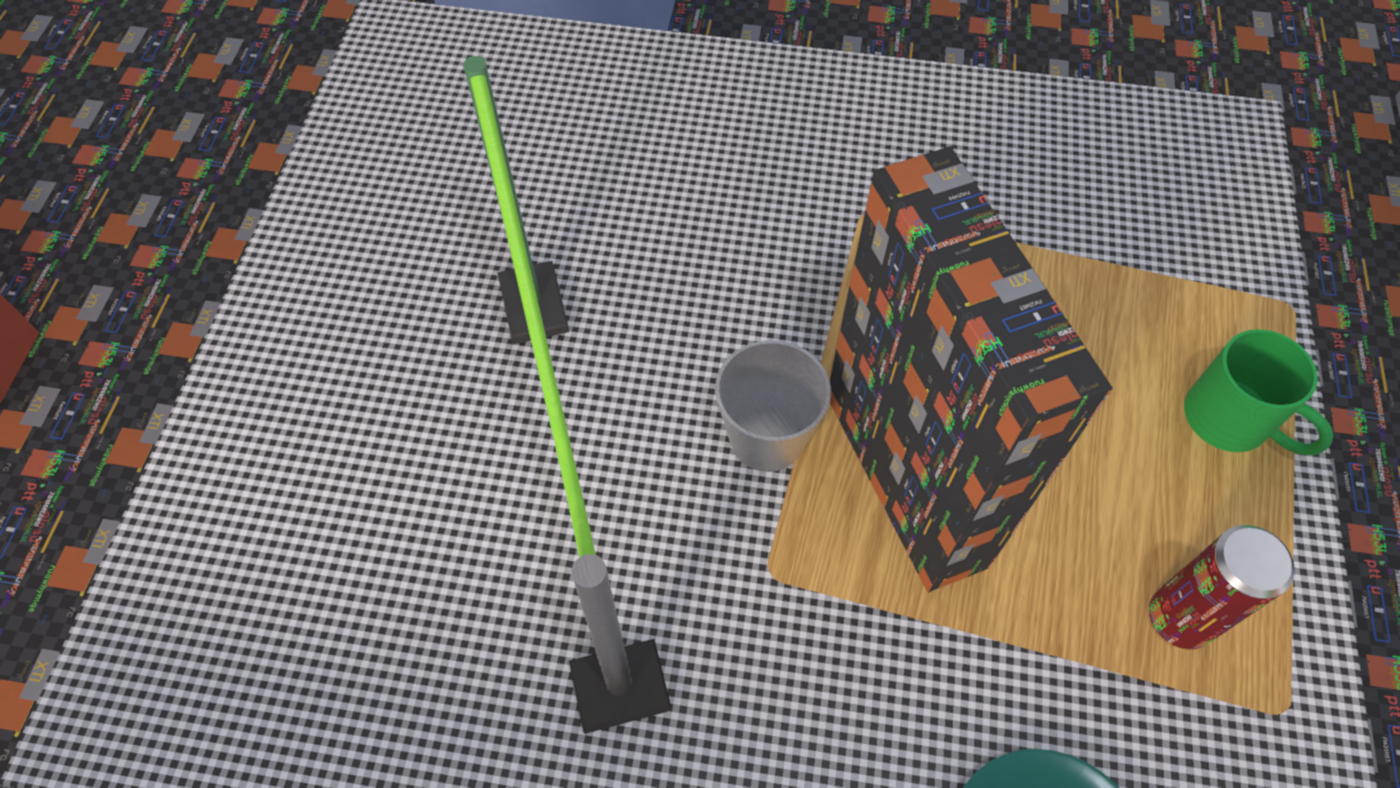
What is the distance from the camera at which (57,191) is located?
214.9 cm

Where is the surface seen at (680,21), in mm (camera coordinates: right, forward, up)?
(-44, 2386, 837)

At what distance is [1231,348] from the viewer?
896mm

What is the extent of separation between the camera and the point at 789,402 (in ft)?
3.01

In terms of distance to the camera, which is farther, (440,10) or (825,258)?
(440,10)

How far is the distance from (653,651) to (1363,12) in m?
2.44

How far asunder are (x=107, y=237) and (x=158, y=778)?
5.336 ft

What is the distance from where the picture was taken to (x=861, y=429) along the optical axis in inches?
34.55

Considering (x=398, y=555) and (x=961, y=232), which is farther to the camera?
(x=398, y=555)

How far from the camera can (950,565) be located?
80.6 cm

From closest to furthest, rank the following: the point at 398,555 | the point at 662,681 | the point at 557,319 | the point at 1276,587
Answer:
the point at 1276,587, the point at 662,681, the point at 398,555, the point at 557,319

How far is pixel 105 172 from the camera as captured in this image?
2.17 meters

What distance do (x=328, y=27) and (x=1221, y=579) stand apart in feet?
7.36

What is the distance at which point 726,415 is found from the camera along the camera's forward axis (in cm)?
83.5

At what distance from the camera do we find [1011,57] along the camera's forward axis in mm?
2330

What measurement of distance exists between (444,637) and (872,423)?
0.38m

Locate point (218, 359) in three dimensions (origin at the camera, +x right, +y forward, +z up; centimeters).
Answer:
(-43.6, 96.2, 3.1)
